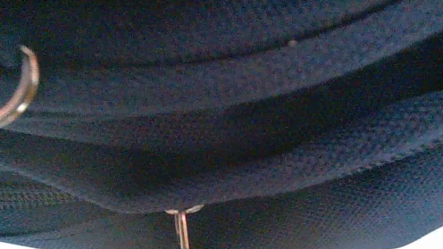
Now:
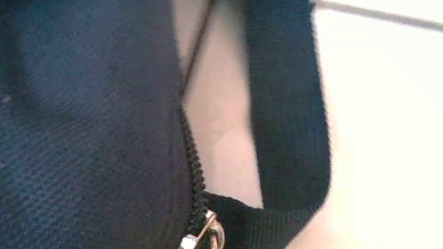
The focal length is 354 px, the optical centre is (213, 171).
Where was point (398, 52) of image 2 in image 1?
out of view
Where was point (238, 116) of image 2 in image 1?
out of view
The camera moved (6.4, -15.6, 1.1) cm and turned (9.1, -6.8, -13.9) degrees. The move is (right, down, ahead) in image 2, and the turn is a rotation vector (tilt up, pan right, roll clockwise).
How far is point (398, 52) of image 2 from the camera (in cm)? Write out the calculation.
Match in image 1: out of view, so can't triangulate
Depth by eye ~ 12.1 cm
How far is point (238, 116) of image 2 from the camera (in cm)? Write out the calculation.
Match in image 1: out of view, so can't triangulate
Depth by eye ~ 12.2 cm
